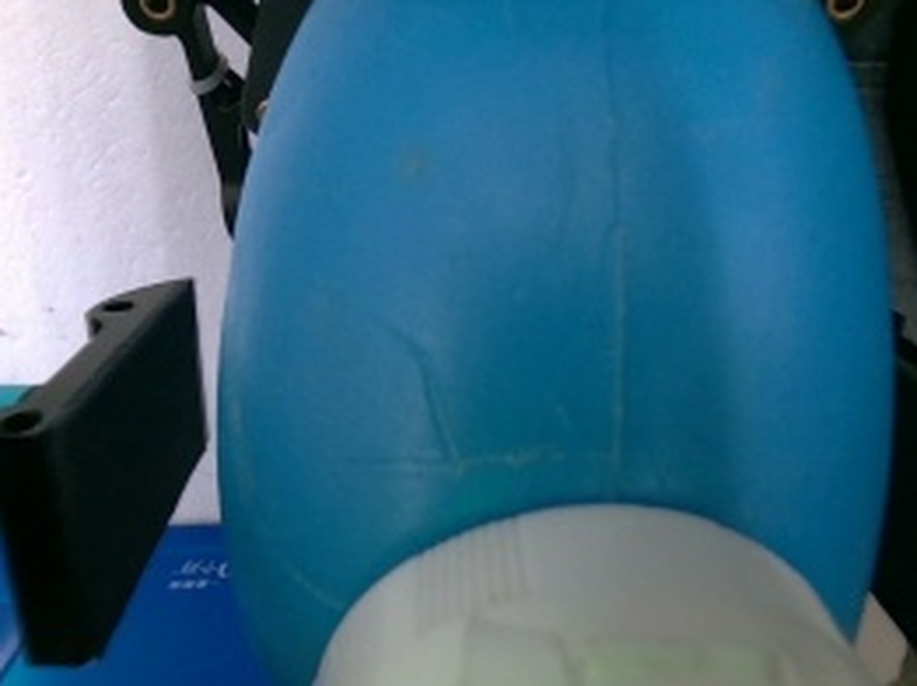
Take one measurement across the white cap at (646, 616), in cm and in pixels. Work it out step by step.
Physical size ≈ 3.5 cm
Edge pixels: (344, 616), (831, 616)
Apparent size = 831 - 344 = 487 px
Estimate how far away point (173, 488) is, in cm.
10.7
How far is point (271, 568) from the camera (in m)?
0.068
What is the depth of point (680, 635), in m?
0.047
